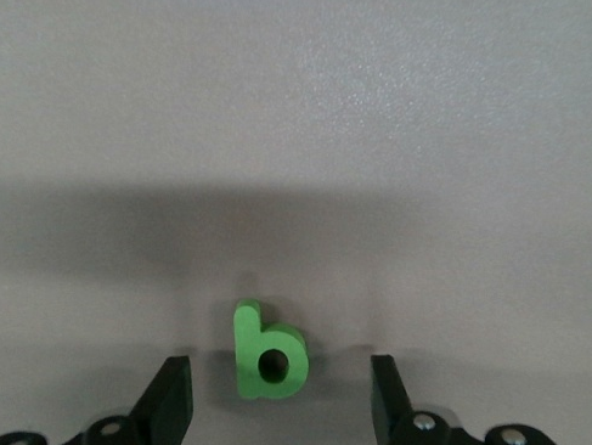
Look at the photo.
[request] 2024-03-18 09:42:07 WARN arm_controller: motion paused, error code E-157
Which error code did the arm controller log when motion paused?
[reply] Error code E-157
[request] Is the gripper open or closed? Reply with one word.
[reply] Open
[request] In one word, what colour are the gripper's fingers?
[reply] Black
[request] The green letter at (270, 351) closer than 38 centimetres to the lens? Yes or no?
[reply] yes
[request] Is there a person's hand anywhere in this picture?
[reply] No, there isn't.
